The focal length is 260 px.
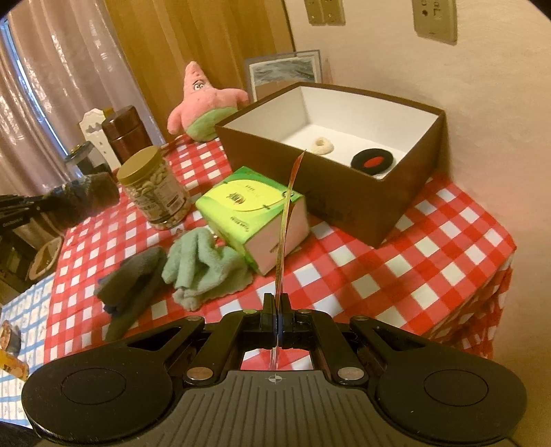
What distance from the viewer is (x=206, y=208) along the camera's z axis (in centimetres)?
34.7

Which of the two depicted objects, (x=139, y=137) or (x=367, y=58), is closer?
(x=367, y=58)

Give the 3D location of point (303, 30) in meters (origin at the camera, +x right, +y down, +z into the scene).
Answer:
(0.085, -0.612, 0.574)

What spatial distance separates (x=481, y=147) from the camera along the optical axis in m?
0.28

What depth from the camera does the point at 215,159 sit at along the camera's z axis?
1.933ft

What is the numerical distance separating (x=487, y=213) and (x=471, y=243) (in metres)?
0.08

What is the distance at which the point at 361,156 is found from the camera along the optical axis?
44.7 centimetres

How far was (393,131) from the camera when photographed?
433 mm

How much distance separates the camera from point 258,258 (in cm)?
31.5

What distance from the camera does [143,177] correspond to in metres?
0.39

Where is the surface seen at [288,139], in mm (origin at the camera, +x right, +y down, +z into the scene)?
(32, -226, 567)

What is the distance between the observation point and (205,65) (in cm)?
63.2

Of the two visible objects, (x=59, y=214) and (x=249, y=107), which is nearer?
(x=59, y=214)

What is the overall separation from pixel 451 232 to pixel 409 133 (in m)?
0.21

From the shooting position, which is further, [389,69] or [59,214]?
[389,69]

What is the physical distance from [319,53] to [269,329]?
69.2 cm

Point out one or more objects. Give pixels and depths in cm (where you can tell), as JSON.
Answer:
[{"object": "green tissue box", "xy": [251, 213], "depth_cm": 30.6}, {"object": "pale green fluffy towel", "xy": [203, 264], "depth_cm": 32.5}, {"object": "open brown box", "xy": [347, 193], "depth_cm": 29.7}, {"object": "red-and-white checked cloth", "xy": [371, 271], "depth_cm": 31.2}, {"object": "small cream ring", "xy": [322, 144]}, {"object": "dark grey sock", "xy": [132, 279], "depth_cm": 32.8}]

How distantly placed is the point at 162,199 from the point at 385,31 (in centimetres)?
52.5
